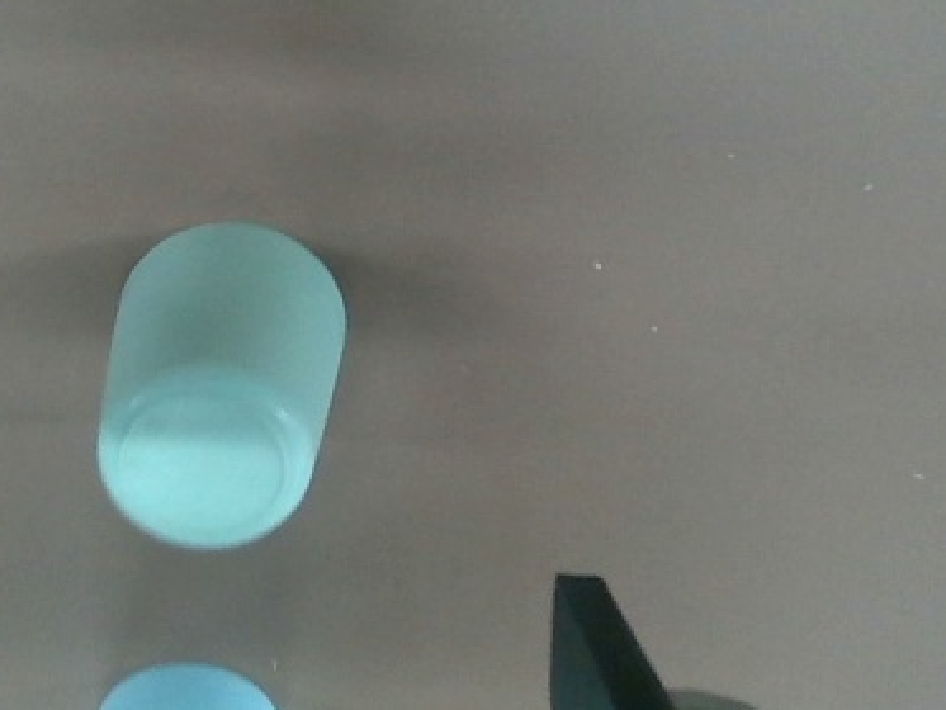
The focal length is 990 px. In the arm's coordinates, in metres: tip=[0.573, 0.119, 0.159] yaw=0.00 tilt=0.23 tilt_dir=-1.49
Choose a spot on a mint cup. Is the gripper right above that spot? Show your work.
Mint cup: at (226, 330)
Spot straight below the gripper: (288, 297)
Error right in the image: about -0.016 m
Error up in the image: about 0.000 m
Image right, in the arm's axes = (cos(yaw), sin(yaw)) = (cos(0.00), sin(0.00)) = (1.000, 0.000)
Image up, in the arm's axes = (-sin(yaw), cos(yaw)) = (0.000, 1.000)
Move = error right * image right + error up * image up = -0.016 * (1.000, 0.000) + 0.000 * (0.000, 1.000) = (-0.016, 0.000) m
New position = tip + move = (0.573, 0.119) + (-0.016, 0.000) = (0.557, 0.119) m
Length of the move = sqrt((-0.016)^2 + 0.000^2) = 0.016 m
Lined up (within 0.02 m)? 0.016 < 0.02, so yes
